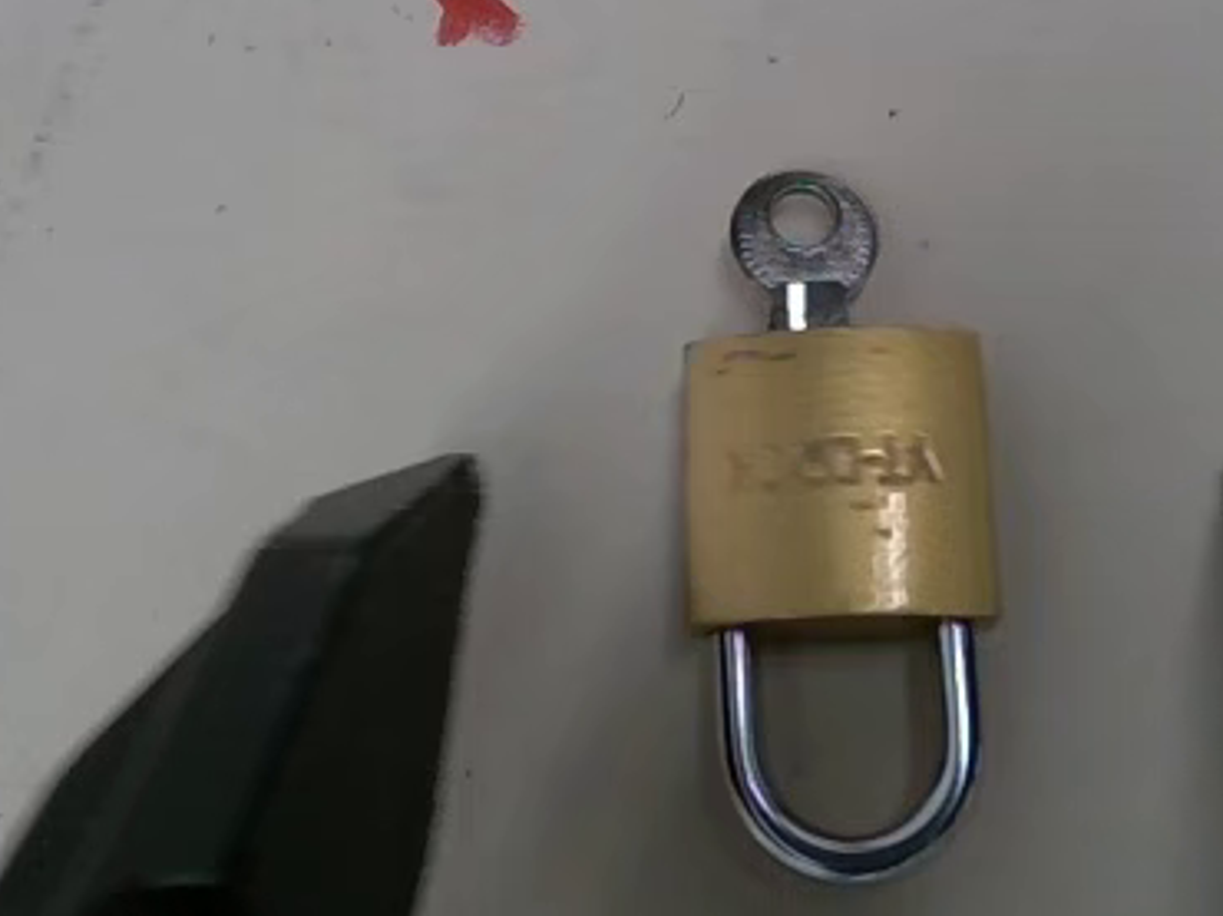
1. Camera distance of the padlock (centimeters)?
9.9 centimeters
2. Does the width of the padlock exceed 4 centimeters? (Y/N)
N
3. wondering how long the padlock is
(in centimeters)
5.7 centimeters
